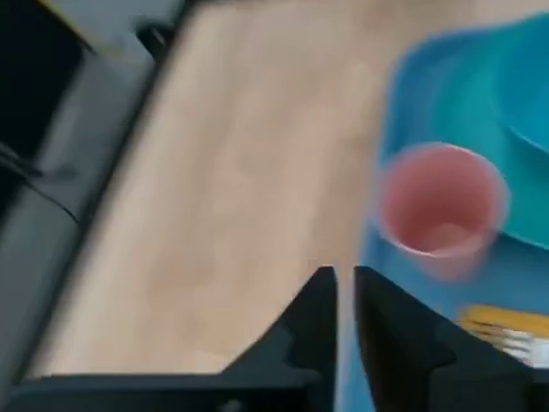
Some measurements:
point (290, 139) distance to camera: 47 centimetres
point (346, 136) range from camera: 44 centimetres
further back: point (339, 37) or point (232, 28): point (232, 28)
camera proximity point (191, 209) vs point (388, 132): point (388, 132)
